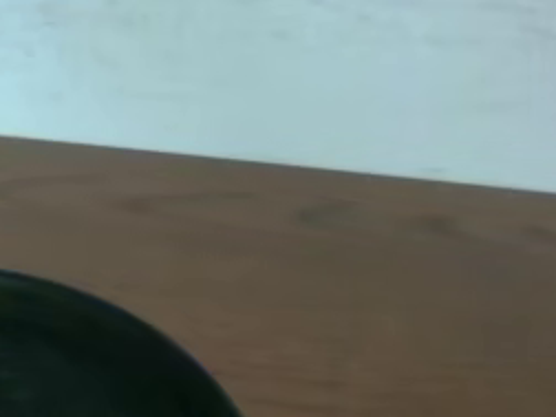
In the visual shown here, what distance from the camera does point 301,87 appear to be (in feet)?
1.94

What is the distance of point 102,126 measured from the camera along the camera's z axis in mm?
614

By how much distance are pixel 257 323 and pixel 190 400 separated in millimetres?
92

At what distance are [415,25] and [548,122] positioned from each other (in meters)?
0.13

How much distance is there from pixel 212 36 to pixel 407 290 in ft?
0.84

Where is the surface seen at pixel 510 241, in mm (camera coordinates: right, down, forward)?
(160, 24, 537)

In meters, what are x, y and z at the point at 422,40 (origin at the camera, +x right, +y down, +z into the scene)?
(0.105, -0.126, 0.572)

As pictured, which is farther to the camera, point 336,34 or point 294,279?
point 336,34

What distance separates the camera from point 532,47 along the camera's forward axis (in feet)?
1.87

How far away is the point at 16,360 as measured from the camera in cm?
34.6

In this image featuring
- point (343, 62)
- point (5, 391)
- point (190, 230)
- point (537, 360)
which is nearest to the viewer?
point (5, 391)

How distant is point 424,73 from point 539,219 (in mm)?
138

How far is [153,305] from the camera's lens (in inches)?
16.42

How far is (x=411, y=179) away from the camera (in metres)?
0.61

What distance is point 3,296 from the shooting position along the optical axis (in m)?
0.38

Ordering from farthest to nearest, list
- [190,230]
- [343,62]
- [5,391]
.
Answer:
[343,62], [190,230], [5,391]

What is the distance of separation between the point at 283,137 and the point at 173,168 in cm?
9.6

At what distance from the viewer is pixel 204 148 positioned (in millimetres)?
617

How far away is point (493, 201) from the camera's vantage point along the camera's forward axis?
590mm

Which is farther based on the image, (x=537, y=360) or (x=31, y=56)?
(x=31, y=56)

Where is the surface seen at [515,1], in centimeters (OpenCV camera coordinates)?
(16.6, -14.9, 55.8)

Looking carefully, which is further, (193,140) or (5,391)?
(193,140)
